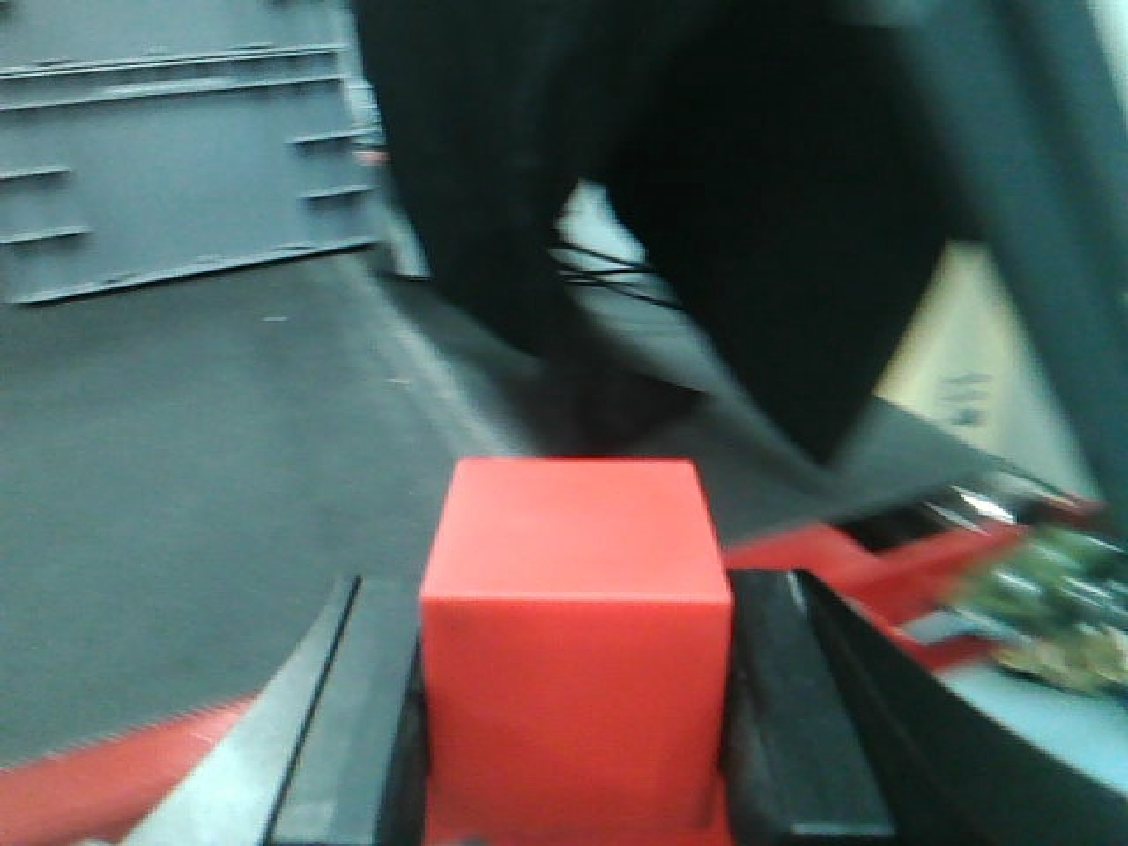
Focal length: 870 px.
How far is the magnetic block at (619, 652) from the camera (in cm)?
9.3
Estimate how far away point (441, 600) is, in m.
0.09
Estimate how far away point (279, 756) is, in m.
0.08
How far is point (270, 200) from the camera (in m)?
1.10
